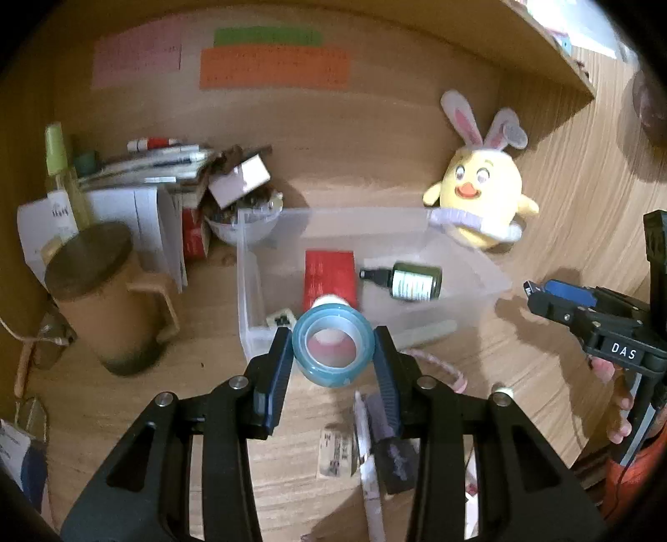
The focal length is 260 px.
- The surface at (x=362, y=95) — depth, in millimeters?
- Looks like 318mm.
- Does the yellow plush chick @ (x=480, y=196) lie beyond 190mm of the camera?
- yes
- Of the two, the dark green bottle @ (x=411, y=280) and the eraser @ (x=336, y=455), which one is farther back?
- The dark green bottle is deeper.
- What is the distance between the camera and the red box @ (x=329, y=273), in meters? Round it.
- 0.28m.
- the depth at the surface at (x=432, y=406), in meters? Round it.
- I'd estimate 0.06m.
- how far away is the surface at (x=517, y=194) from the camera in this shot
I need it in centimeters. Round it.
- It's roughly 32cm from the lens.
